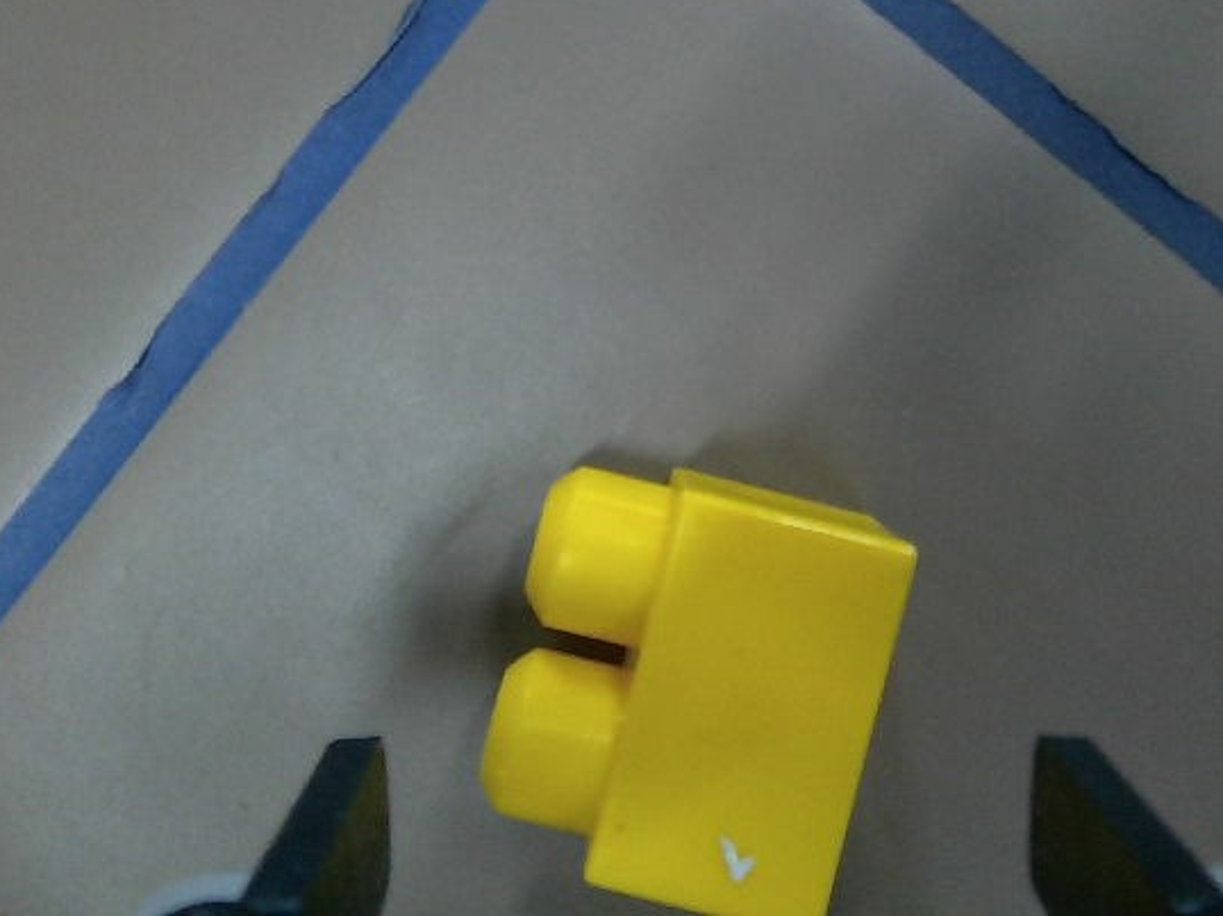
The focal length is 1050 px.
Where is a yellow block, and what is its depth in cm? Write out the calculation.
Position in the image: (703, 758)
Endpoints: (534, 651), (869, 735)
Size in pixels = sqrt((869 - 534)^2 + (735 - 651)^2) = 345 px
True size ≈ 5.5 cm
Distance = focal length * true size / size in pixels = 1050 * 5.5 / 345 = 16.7 cm
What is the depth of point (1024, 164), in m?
0.188
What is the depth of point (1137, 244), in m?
0.189
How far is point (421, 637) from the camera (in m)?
0.188
